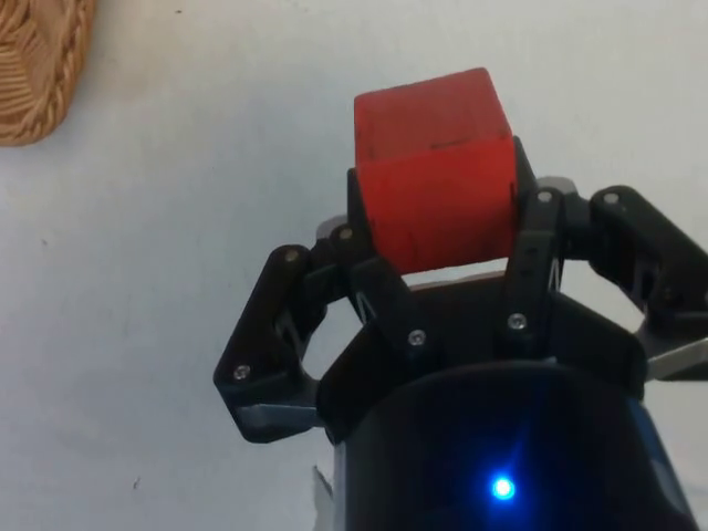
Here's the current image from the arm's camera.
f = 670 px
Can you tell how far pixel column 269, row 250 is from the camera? about 48.3 centimetres
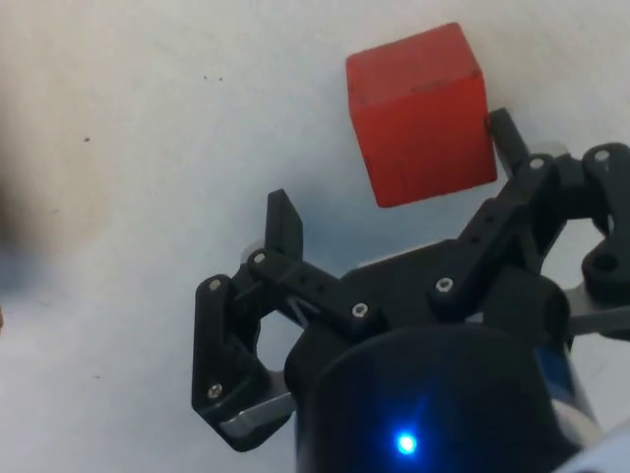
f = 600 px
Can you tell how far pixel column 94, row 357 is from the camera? about 38.4 centimetres
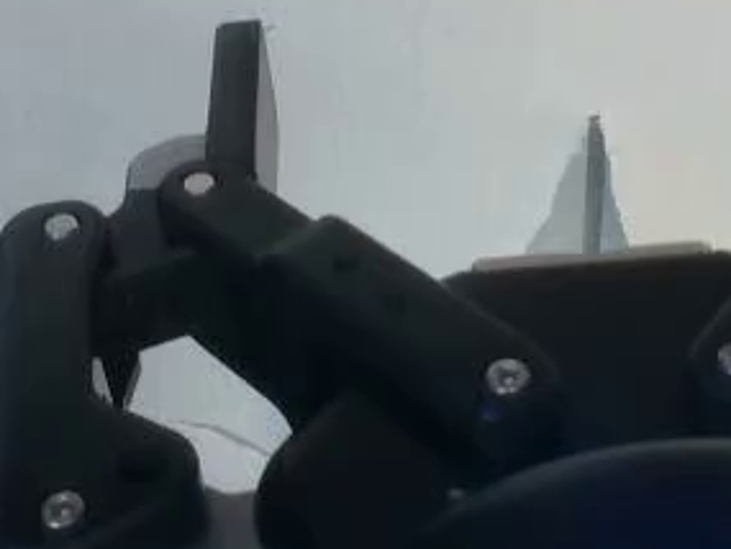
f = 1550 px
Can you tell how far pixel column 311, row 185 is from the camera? about 74.0 centimetres
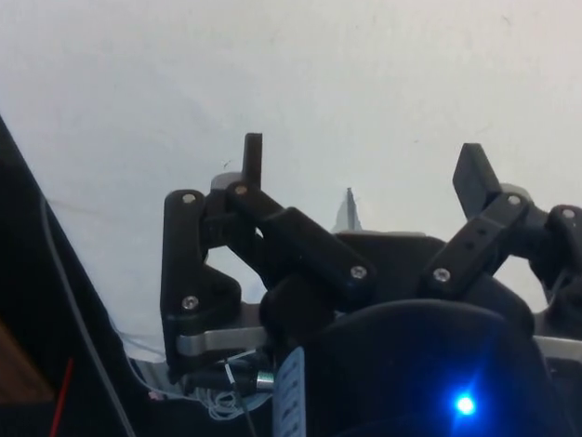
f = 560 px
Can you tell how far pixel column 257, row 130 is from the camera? about 64.8 centimetres
